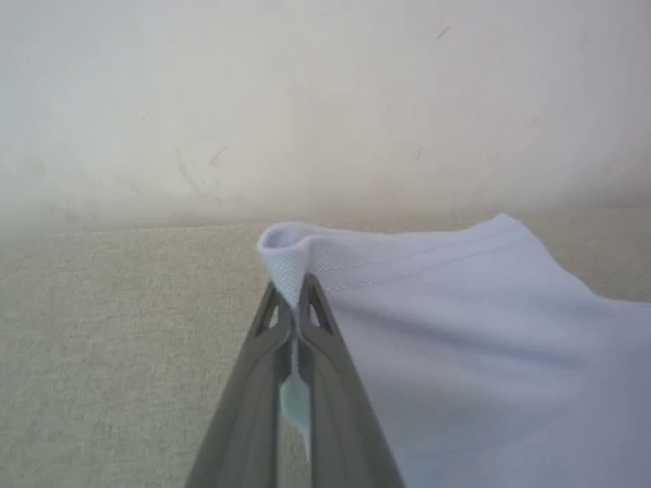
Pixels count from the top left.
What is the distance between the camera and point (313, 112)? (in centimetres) 35 centimetres
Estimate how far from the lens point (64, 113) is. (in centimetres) 32 centimetres
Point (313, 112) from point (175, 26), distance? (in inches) 6 inches
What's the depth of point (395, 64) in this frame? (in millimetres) 314 millimetres
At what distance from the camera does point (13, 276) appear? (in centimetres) 23 centimetres
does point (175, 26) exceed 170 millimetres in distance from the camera yes
